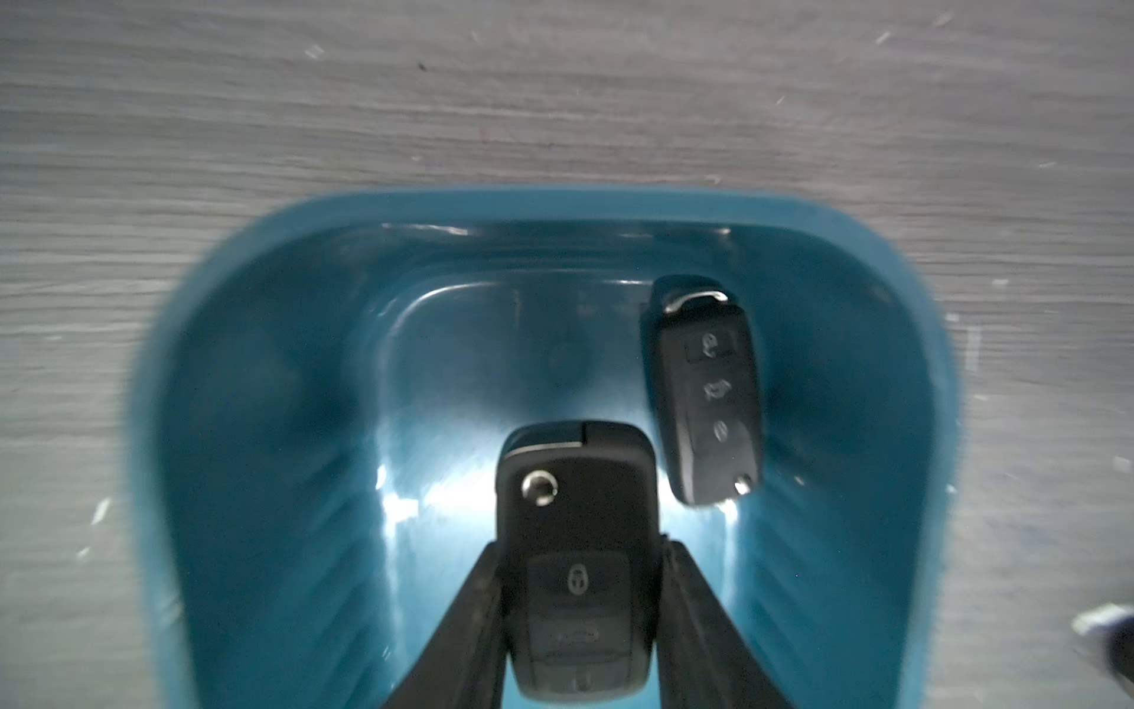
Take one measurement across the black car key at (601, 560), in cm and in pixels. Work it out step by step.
Physical span: about 3.0 cm
Opposite edges: (500, 567), (660, 557)
Span in pixels = sqrt((660 - 500)^2 + (567 - 557)^2) = 160 px
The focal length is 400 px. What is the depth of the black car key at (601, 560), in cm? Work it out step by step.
Depth = focal length * physical span / span in pixels = 400 * 3.0 / 160 = 7.5 cm
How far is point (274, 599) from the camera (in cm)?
10.5
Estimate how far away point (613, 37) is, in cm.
12.3
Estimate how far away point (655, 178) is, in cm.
13.1
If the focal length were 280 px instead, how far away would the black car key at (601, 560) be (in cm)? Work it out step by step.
Depth = focal length * physical span / span in pixels = 280 * 3.0 / 160 = 5.2 cm
